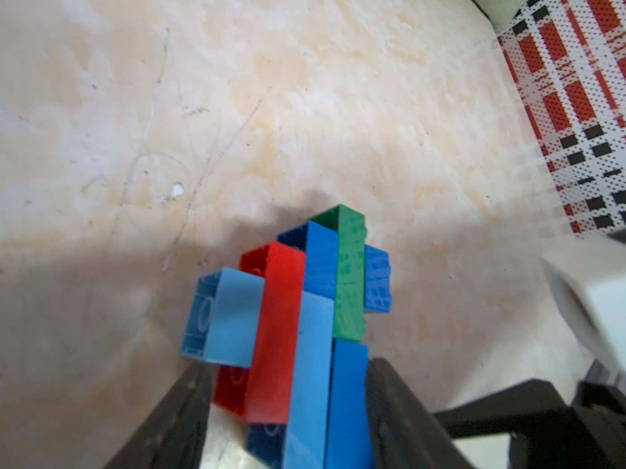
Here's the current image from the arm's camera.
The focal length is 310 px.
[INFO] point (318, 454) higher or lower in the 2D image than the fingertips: lower
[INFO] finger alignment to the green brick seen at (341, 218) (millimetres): 30 right; 7 up
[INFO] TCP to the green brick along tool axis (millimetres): 82
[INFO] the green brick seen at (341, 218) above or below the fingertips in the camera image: above
